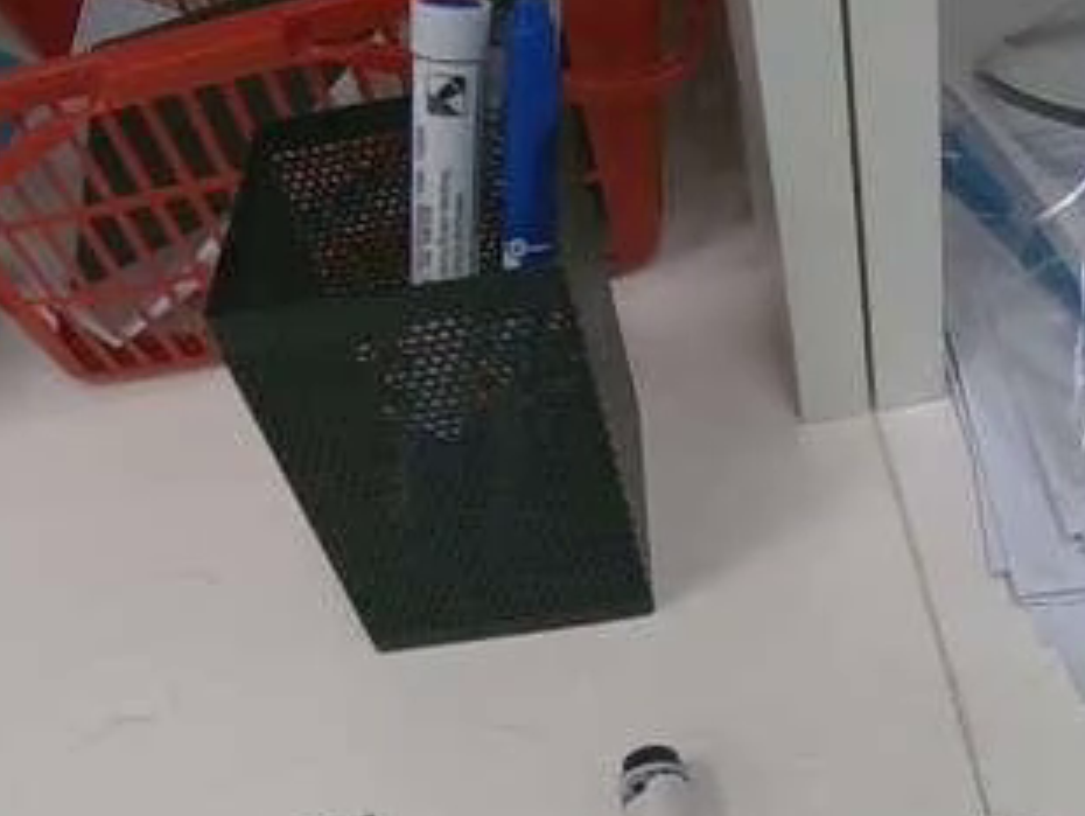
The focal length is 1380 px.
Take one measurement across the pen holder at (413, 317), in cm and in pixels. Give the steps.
True size: about 12.4 cm
Edges: (374, 107), (472, 634)
Size in pixels = sqrt((472 - 374)^2 + (634 - 107)^2) = 536 px
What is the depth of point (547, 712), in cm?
32.3
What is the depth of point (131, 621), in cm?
36.8
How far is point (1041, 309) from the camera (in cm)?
35.3
